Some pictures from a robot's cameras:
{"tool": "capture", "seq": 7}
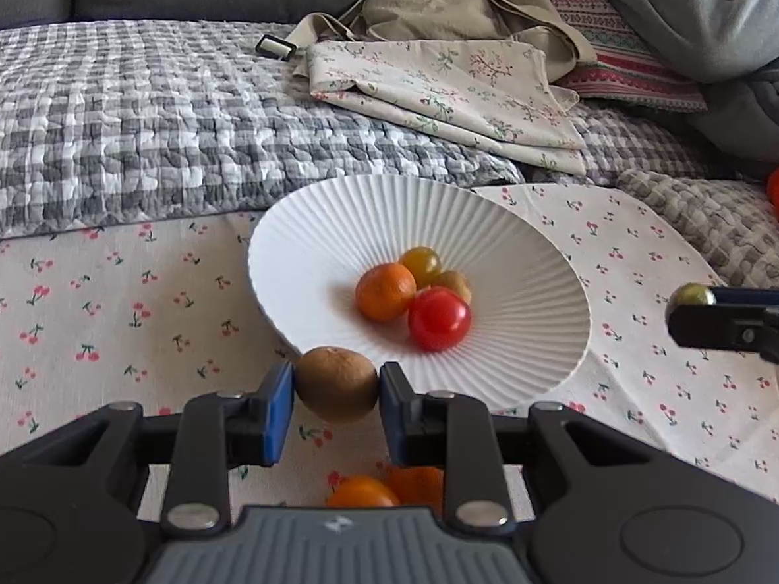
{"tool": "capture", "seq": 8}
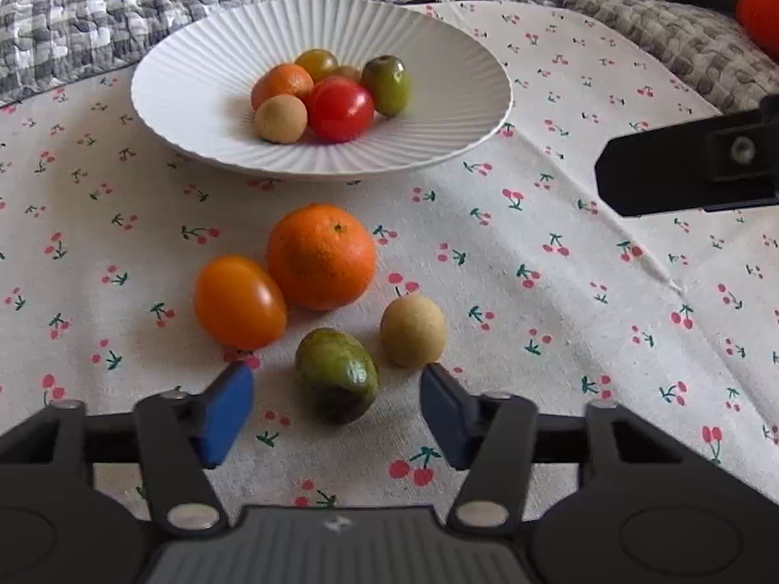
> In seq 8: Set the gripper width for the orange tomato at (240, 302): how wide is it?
About 3.9 cm across.
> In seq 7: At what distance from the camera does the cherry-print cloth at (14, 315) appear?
About 26.3 cm.
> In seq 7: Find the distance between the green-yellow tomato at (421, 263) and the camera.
About 31.6 cm.
